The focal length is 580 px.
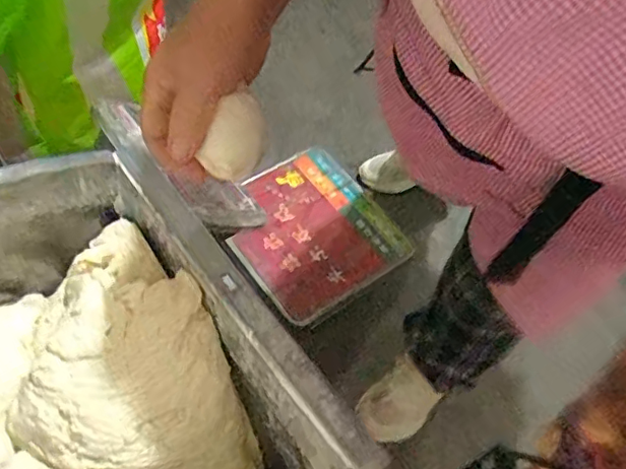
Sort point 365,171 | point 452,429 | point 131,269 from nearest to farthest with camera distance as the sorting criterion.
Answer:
point 131,269, point 452,429, point 365,171

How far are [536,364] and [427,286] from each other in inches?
11.57

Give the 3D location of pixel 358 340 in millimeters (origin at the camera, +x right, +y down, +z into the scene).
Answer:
(91, 215, 1170)

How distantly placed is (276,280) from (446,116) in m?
0.660

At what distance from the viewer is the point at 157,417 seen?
486 mm

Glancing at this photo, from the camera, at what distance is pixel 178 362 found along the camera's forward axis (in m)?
0.496

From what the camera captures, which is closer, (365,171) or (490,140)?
(490,140)

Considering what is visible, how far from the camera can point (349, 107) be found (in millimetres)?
1458

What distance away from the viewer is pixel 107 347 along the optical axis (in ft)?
1.588

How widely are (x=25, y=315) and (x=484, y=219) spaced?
1.591ft

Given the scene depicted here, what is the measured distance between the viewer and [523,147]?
41.8 cm

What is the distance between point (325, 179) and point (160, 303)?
2.394ft

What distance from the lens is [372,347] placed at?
118.4cm

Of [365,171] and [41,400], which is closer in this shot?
[41,400]

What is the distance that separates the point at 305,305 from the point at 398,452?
11.65 inches

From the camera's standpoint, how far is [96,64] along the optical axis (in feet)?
2.729

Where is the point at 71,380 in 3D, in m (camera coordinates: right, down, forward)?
(-0.198, 0.120, 0.476)

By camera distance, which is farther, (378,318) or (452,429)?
(378,318)

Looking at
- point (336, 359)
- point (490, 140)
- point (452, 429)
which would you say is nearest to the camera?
point (490, 140)

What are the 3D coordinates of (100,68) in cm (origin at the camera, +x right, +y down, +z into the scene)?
(-30.9, -24.1, 84.2)

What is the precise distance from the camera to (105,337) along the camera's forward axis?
1.595 ft

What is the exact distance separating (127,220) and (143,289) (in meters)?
0.109

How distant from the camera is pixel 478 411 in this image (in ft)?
3.253
